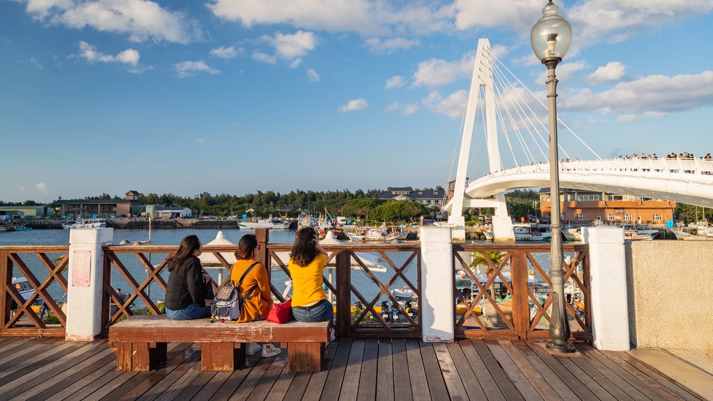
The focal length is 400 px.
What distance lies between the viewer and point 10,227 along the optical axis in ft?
238

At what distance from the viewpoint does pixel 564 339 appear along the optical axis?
3.99 metres

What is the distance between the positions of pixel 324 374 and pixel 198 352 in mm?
1403

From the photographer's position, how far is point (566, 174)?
2553 cm

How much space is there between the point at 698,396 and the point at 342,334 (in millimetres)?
3050

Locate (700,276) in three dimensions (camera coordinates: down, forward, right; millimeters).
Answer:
(759, 4004, 3428)

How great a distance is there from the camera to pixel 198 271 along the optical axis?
3.67 meters

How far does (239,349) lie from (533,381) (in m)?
2.50

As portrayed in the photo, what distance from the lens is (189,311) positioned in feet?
12.1

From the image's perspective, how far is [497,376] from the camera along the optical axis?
3375mm

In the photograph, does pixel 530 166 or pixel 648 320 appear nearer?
pixel 648 320

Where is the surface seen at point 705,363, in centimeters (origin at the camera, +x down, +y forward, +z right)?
(150, 370, 322)

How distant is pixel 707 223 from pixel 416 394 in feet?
229

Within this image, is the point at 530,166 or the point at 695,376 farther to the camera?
the point at 530,166

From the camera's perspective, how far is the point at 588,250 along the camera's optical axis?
424 cm

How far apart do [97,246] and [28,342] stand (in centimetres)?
120

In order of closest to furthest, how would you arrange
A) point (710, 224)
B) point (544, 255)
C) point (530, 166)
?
1. point (530, 166)
2. point (544, 255)
3. point (710, 224)

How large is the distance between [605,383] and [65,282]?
542 cm

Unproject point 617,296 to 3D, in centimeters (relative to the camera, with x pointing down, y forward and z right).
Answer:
(97, 408, 265)

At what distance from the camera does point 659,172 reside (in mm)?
20047

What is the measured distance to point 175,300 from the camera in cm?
366

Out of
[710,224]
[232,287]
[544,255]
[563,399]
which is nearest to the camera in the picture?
[563,399]

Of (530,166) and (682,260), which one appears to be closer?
(682,260)
